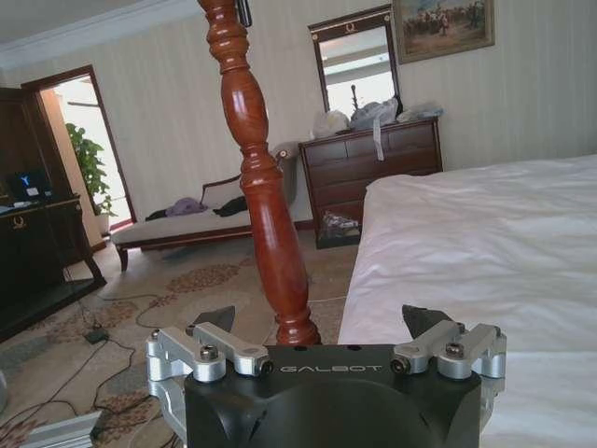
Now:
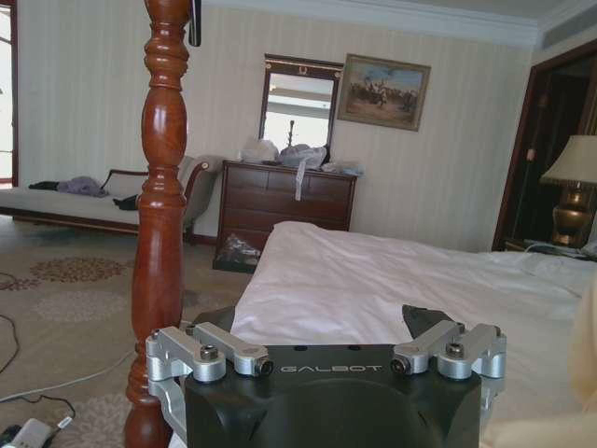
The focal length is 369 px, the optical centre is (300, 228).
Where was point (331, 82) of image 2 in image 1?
[383, 28]
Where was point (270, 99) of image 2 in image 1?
[326, 71]
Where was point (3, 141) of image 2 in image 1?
[116, 189]
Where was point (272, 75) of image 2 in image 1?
[321, 44]
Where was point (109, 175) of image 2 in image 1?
[203, 190]
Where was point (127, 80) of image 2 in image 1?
[193, 100]
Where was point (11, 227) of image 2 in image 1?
[142, 257]
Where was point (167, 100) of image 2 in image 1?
[240, 80]
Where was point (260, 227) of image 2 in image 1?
[352, 197]
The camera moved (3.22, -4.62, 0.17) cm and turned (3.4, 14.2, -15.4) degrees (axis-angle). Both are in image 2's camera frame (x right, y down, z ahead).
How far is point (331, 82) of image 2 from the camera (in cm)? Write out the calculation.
In image 1: (383, 28)
Lens distortion: small
Corrected for the turn = (383, 28) rotated by (-3.4, -14.2, 15.4) degrees = (334, 78)
Disparity in y = 78 − 82 = -4 px, too small to triangulate
Estimated depth ≈ 349.0 cm
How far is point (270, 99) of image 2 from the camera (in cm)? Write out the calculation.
In image 1: (326, 71)
Lens distortion: small
Corrected for the turn = (326, 71) rotated by (-3.4, -14.2, 15.4) degrees = (273, 96)
Disparity in x = 273 − 270 = 3 px, too small to triangulate
Estimated depth ≈ 350.8 cm
